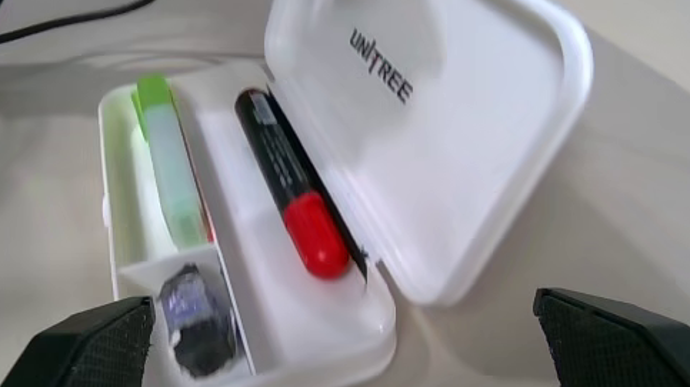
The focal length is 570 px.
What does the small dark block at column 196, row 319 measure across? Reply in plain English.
Around 23 millimeters across.
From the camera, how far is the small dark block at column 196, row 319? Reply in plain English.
Its depth is about 198 millimeters.
